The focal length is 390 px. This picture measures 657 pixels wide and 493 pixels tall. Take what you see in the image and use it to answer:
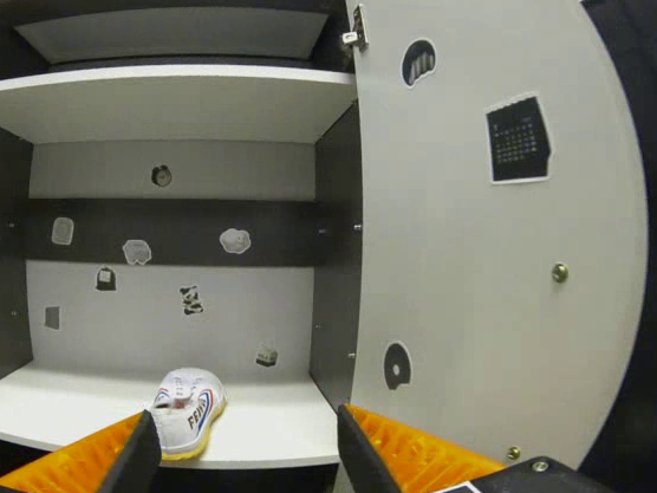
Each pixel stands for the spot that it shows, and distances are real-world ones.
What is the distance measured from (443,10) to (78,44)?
59.8 cm

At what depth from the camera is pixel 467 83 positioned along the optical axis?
199mm

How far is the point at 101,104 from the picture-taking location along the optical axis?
391 mm

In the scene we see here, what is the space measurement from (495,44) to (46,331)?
2.453 feet

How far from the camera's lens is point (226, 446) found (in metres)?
0.370

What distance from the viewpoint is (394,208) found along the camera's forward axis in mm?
308

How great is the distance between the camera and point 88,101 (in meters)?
0.369

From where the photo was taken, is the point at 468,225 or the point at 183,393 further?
the point at 183,393

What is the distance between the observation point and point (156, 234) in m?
0.583

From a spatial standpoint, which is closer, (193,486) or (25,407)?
(25,407)

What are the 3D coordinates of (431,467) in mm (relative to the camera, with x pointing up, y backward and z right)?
(-78, -98, 38)

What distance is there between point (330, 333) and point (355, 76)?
38.7cm

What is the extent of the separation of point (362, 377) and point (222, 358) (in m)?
0.346

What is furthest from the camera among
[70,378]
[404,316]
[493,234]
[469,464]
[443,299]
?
[70,378]

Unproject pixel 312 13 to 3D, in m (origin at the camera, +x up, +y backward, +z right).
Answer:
(0.387, -0.460, -0.001)

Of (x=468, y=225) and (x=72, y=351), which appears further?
(x=72, y=351)

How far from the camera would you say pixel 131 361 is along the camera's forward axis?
0.563 meters

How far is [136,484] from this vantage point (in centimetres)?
9.6

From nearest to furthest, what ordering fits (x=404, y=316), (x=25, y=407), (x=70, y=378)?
1. (x=404, y=316)
2. (x=25, y=407)
3. (x=70, y=378)

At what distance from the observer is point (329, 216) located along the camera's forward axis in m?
0.552

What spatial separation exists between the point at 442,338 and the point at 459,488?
0.527 feet

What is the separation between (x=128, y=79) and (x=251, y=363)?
0.540 m

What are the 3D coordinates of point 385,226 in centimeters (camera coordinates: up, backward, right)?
(1.9, -32.6, 5.1)
